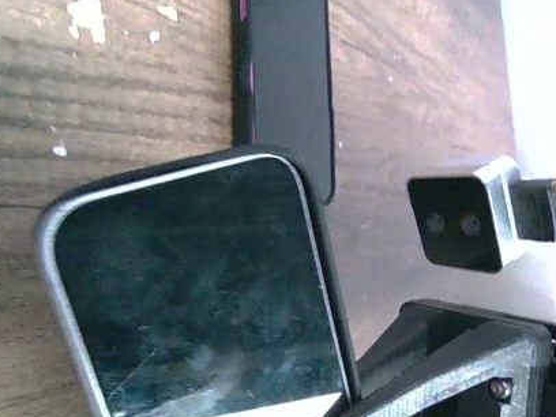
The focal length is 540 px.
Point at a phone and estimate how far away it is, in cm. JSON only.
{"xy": [190, 273], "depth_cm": 13.5}
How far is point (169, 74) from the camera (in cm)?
24.0
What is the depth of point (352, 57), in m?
0.377
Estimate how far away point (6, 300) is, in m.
0.175
